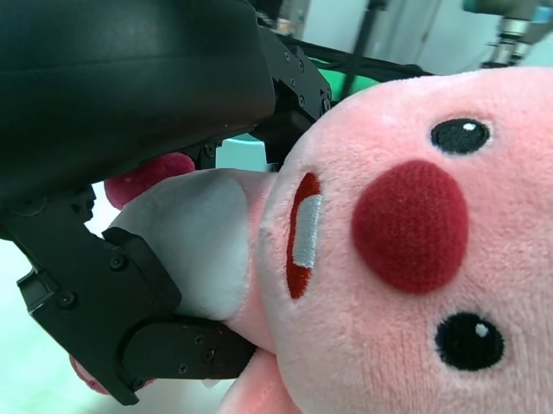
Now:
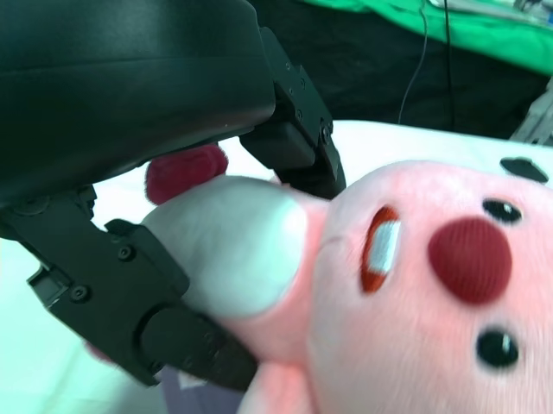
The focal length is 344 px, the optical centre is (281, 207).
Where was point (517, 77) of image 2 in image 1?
out of view
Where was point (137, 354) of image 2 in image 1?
on the gripper
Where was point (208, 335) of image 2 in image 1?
on the gripper
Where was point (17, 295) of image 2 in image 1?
hidden
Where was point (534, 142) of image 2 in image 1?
out of view
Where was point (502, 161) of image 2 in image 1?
out of view
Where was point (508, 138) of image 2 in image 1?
out of view
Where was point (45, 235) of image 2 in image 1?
on the gripper
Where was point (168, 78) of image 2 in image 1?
on the gripper
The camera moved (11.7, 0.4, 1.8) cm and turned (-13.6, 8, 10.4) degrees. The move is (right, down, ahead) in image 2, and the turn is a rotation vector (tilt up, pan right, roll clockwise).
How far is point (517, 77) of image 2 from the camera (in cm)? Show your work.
In image 1: out of view, so can't triangulate
Depth ≈ 68.2 cm
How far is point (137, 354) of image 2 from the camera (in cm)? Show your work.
In image 1: it moves with the camera, so can't triangulate
Depth ≈ 8.0 cm
